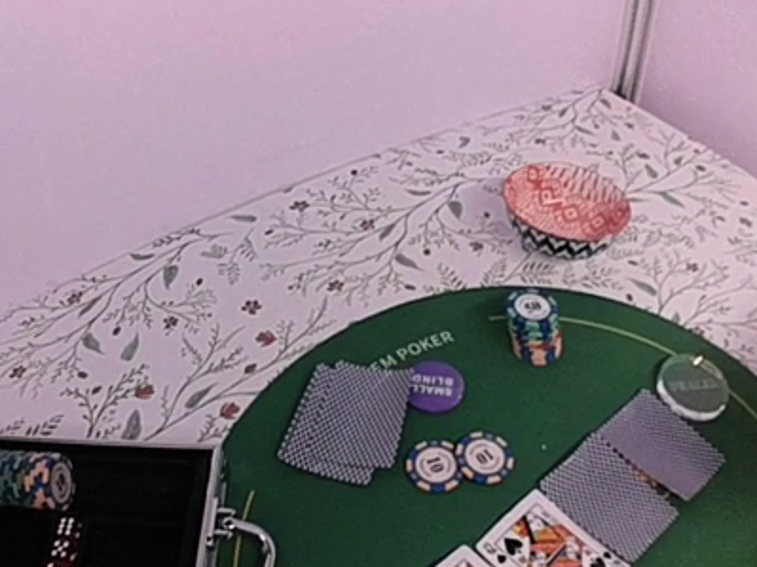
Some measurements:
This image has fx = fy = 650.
Q: distance from camera to the purple disc at pixel (435, 378)?
1. 75.2 cm
2. 19.2 cm
3. 47.7 cm
4. 30.2 cm
A: 3. 47.7 cm
Q: Any idea how wide the purple disc at pixel (435, 378) is?
1. 7.9 cm
2. 1.8 cm
3. 16.6 cm
4. 3.8 cm
A: 4. 3.8 cm
